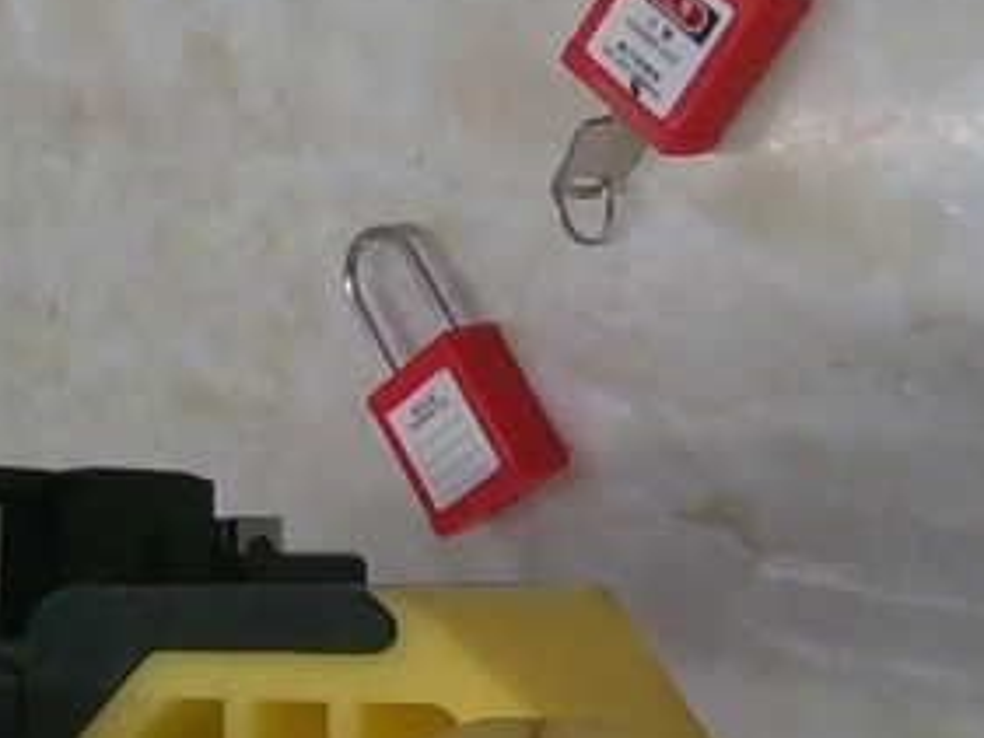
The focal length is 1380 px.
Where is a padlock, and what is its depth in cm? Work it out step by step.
Position in the image: (460, 414)
Edges: (367, 404), (501, 335)
Apparent size = √((501 − 367)² + (404 − 335)²) = 151 px
Actual size ≈ 4.2 cm
Distance from the camera = focal length × actual size / apparent size = 1380 × 4.2 / 151 = 38.4 cm
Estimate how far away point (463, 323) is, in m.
0.384
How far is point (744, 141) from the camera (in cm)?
32.5
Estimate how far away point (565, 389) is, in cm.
36.5
